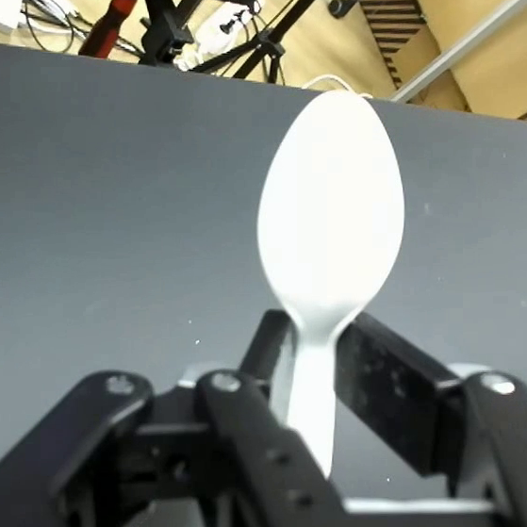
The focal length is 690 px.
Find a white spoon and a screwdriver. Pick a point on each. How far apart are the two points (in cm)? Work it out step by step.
White spoon: pixel (331, 205), depth ≈ 15.8 cm
Screwdriver: pixel (105, 31), depth ≈ 65.6 cm
Offset across the image ≈ 24.4 cm
Depth offset = 65.6 − 15.8 = 49.8 cm
Distance = √(offset across the image² + depth offset²) = √(24.4² + 49.8²) = 55.5 cm
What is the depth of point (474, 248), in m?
0.626
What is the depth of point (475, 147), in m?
0.714
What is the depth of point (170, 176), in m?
0.463
